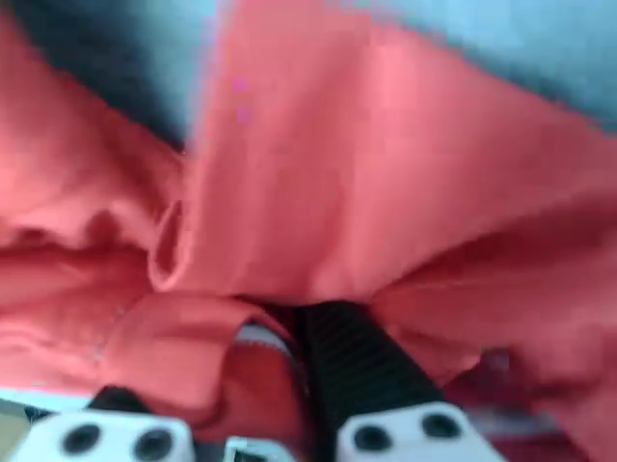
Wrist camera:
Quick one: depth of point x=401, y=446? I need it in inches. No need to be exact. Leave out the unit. 3
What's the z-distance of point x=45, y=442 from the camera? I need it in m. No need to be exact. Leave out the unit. 0.07
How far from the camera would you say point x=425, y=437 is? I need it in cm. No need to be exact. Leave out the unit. 8
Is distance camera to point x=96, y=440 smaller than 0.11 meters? Yes.
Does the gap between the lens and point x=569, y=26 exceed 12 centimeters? No.
